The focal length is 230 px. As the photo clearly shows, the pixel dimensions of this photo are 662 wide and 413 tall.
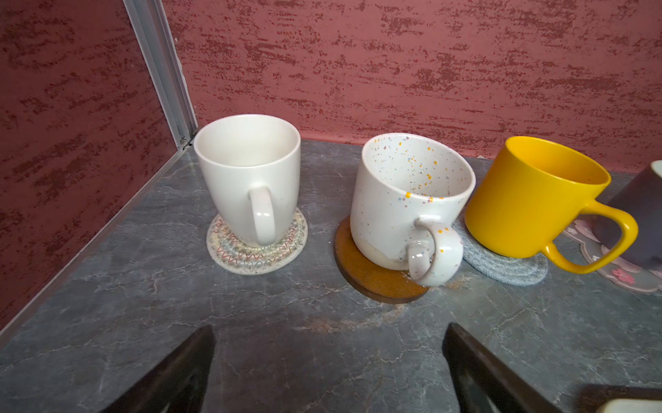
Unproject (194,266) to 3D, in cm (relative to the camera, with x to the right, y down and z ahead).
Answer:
(-13.0, 5.6, 22.6)

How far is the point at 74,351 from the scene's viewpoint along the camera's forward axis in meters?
0.170

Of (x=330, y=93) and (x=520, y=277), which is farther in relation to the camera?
(x=330, y=93)

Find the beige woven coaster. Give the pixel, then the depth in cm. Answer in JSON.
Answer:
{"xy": [229, 255], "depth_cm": 23.0}

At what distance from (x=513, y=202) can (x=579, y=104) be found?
1.090 ft

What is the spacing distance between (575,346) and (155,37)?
59.5 centimetres

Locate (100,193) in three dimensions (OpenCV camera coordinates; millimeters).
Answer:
(-296, -14, 302)

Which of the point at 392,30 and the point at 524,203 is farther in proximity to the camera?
the point at 392,30

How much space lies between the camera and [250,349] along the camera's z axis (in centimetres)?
18.0

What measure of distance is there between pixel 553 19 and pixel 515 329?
1.258 ft

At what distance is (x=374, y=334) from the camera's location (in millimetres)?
195

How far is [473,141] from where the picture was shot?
0.438 m

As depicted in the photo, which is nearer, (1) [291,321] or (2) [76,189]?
(1) [291,321]

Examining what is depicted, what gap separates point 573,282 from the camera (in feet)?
0.814

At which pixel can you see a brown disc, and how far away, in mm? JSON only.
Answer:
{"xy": [368, 275], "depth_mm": 220}

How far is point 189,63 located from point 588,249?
613 mm

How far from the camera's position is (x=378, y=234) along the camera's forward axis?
0.621 ft

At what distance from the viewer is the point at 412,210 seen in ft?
0.529

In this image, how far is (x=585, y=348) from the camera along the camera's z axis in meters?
0.199
